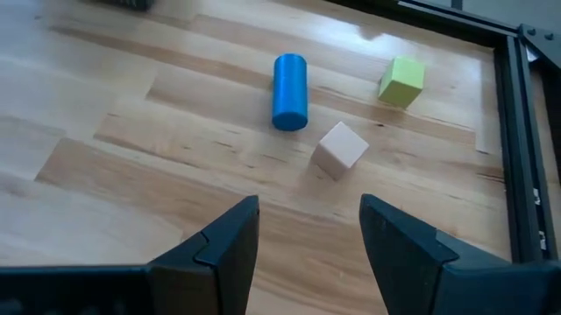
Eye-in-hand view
How far should the jaws open to grab the plain wood cube seen at <342, 147>?
Answer:
Approximately 3.0 cm
gripper aperture needed for the blue cylinder?
Answer:
Approximately 2.9 cm
the green cube seen at <404, 77> broader than 2 cm
(Y/N)
Answer:
Y
Next: overall length of the blue cylinder.
Answer:
Approximately 6.8 cm
camera to the plain wood cube seen at <342, 147> distance pls
Answer:
Approximately 21.8 cm
